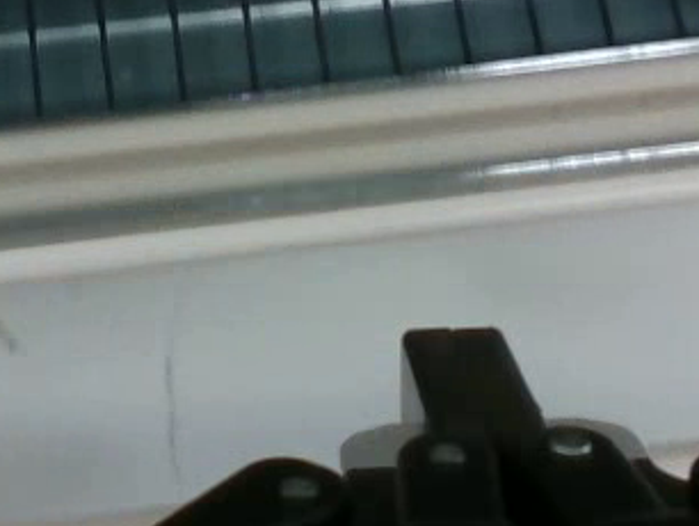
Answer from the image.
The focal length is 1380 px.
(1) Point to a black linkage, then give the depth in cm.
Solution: (480,383), 17.2 centimeters
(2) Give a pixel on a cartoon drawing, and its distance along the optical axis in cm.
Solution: I can't answer that: there isn't a cartoon drawing in the photo.
